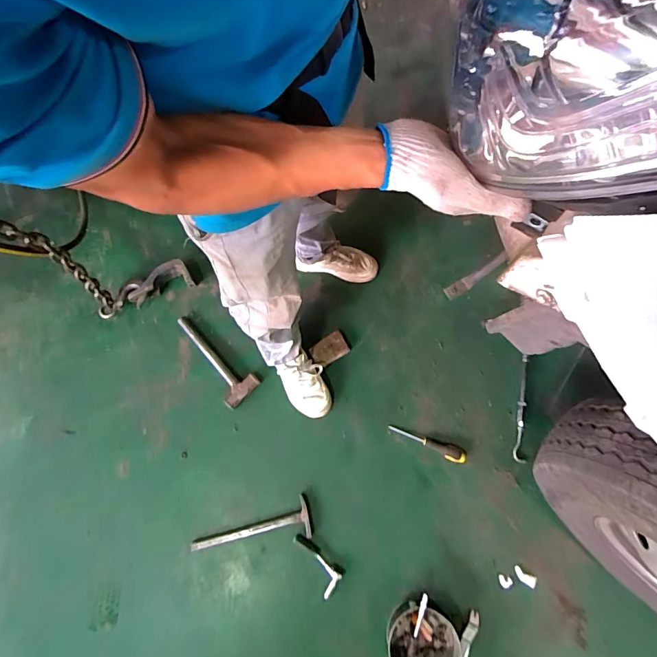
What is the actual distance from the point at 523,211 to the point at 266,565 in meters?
1.06

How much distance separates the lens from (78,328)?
4.181 ft

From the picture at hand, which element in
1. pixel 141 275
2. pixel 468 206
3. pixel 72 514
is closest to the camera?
pixel 468 206

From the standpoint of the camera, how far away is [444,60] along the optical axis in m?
1.57

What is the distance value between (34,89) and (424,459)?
1137 millimetres

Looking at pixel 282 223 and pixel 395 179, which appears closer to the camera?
pixel 395 179

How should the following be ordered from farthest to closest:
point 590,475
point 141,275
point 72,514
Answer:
1. point 141,275
2. point 72,514
3. point 590,475

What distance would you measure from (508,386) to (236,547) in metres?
0.83

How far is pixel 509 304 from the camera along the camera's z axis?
125.3cm

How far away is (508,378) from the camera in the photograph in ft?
3.87

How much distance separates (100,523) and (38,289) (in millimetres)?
757

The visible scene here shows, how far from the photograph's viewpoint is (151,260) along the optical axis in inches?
53.41

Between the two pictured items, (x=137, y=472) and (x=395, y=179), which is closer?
(x=395, y=179)

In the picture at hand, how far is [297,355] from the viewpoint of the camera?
1092 mm

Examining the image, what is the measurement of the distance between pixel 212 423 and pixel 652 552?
1003 mm

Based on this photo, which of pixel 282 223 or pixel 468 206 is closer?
pixel 468 206

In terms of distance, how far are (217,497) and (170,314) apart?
55.2 centimetres

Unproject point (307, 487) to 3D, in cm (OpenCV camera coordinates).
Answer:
(-5.5, 40.7, 111.9)

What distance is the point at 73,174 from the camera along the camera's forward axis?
23.5 cm

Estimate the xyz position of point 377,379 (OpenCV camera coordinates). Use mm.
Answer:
(139, 139, 1206)

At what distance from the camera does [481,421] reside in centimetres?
115.6

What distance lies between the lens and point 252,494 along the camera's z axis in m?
1.12

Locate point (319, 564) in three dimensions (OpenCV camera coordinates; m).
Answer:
(-0.023, 0.568, 1.068)
